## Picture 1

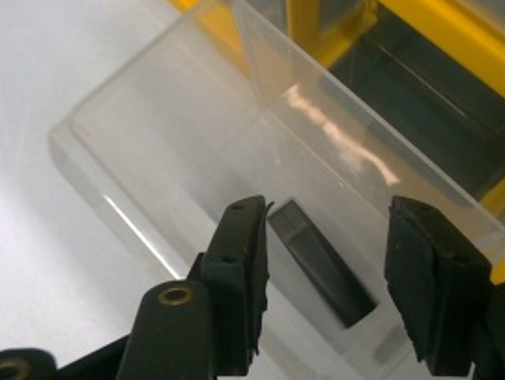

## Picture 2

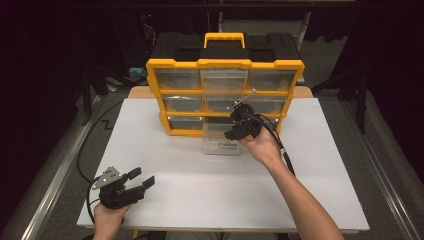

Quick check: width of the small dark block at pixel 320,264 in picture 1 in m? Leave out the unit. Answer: 0.017
